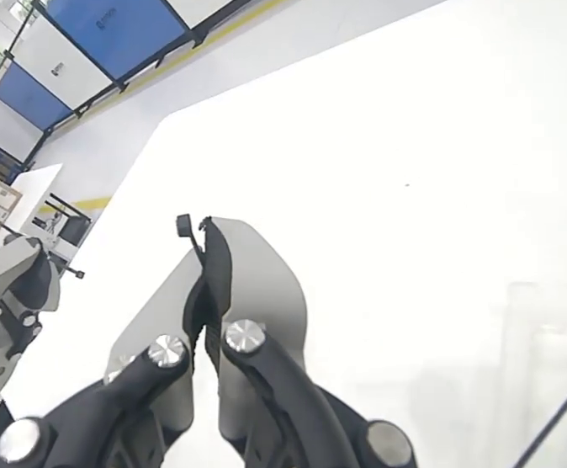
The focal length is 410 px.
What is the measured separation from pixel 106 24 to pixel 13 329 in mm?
3577

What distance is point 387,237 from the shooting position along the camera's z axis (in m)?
0.296

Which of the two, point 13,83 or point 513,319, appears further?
point 13,83

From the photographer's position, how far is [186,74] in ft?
8.740

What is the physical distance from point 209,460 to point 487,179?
10.73 inches

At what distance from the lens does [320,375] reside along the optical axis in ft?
0.859

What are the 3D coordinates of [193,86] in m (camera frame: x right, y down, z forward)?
(-0.584, -0.959, 2.484)

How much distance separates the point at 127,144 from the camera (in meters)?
2.741

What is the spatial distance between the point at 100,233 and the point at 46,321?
0.549 feet

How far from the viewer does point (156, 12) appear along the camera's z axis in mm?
2800

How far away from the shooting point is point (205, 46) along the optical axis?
8.821 ft

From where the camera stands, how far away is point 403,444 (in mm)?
73

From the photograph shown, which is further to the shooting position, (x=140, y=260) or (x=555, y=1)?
(x=140, y=260)

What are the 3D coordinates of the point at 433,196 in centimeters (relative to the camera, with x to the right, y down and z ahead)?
(10.3, -2.5, 29.5)

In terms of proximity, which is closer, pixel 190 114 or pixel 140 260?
pixel 140 260

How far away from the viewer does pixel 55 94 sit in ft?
12.244

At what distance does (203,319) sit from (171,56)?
11.074 ft
